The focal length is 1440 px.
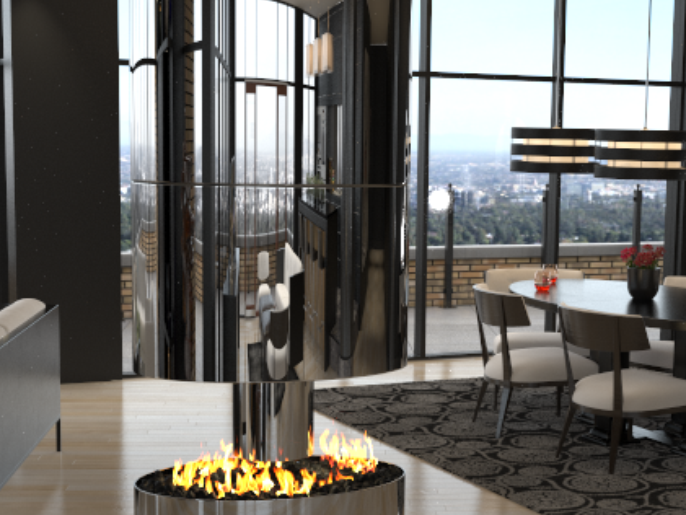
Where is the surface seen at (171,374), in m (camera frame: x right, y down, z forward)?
(-0.51, 0.35, 4.39)

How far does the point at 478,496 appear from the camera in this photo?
651 cm

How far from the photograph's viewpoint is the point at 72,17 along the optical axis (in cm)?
911

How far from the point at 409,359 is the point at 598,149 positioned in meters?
3.10

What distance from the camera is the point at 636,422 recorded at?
807 cm

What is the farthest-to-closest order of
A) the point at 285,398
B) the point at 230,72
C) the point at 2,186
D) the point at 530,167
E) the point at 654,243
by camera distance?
1. the point at 654,243
2. the point at 2,186
3. the point at 530,167
4. the point at 285,398
5. the point at 230,72

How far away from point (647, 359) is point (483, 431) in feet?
3.57

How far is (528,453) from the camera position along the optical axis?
23.9ft

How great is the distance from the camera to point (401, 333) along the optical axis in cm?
461

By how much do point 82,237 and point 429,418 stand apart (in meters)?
2.59

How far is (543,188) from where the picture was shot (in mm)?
10665

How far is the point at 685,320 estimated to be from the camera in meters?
6.84

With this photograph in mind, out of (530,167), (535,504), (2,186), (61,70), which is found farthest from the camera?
(2,186)

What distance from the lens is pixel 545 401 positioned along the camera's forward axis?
8.70 m

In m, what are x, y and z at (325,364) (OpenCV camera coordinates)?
(-0.05, 0.33, 4.41)

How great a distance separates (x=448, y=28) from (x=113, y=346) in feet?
10.6

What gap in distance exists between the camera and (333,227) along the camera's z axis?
14.4ft

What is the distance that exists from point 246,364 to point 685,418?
404 centimetres

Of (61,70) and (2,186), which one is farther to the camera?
(2,186)

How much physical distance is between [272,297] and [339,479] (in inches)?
28.4

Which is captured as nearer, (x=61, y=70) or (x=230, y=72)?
(x=230, y=72)

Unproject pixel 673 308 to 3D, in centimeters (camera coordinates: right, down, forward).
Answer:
(170, 26, 728)

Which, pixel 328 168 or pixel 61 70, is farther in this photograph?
pixel 61 70
